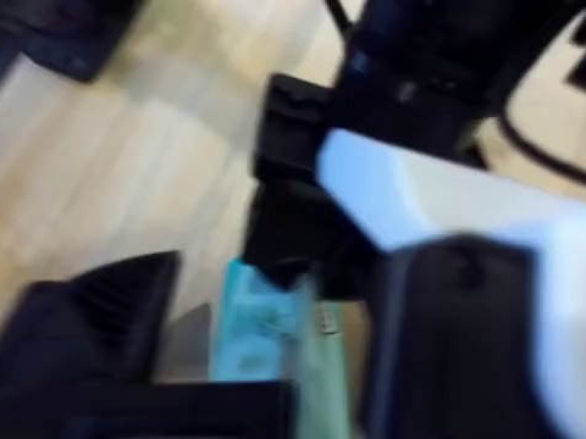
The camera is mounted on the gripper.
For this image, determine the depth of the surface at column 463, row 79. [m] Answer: Estimated at 0.141 meters.
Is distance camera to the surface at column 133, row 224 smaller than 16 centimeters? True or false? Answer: False
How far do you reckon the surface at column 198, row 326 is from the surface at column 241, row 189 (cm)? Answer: I get 10.7 centimeters.
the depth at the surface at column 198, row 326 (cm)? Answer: Maybe 31.6 centimeters.
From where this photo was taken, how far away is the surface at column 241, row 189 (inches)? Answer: That's 13.5 inches.
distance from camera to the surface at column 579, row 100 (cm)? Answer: About 37.5 centimeters from the camera.
